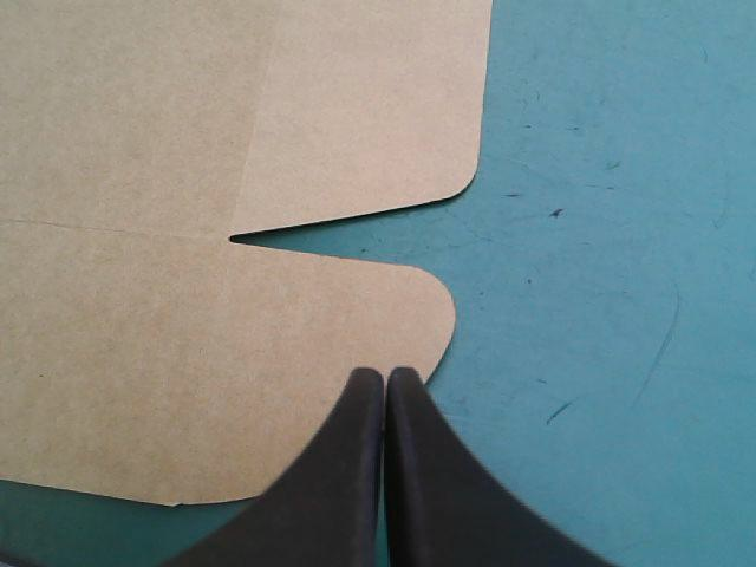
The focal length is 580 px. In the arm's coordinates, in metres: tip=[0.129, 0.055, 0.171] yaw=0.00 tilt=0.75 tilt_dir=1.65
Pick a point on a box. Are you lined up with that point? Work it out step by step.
Box: at (214, 332)
Where the gripper would land if lowered straight down: (395, 443)
Gap right in the image ≈ -0.070 m
Gap up in the image ≈ 0.040 m
Image right, in the arm's axes = (cos(yaw), sin(yaw)) = (cos(0.00), sin(0.00)) = (1.000, 0.000)
Image up, in the arm's axes = (-sin(yaw), cos(yaw)) = (0.000, 1.000)
Move = gap right · image right + gap up · image up = -0.070 · (1.000, 0.000) + 0.040 · (0.000, 1.000) = (-0.070, 0.040) m
Target = tip + move = (0.129, 0.055) + (-0.070, 0.040) = (0.059, 0.095) m
Distance to move = √((-0.070)² + 0.040²) = 0.081 m
Lined up (within 0.02 m)? 0.081 ≥ 0.02, so no
